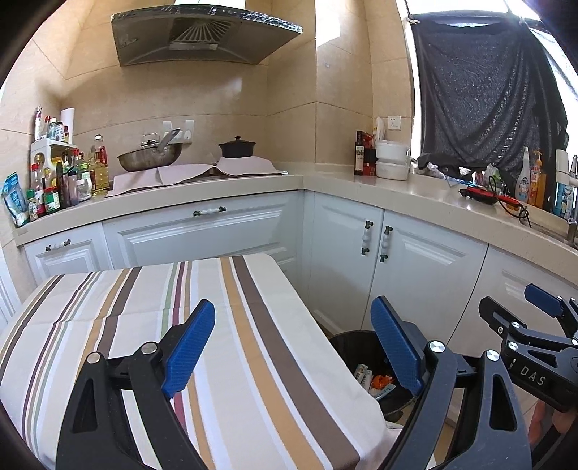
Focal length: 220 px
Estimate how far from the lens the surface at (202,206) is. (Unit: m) 0.71
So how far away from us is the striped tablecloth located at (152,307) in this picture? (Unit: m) 0.35
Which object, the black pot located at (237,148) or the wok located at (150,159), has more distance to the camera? black pot
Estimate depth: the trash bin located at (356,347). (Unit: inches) 21
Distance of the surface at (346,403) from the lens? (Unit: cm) 20
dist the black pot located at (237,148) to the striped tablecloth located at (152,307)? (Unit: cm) 84
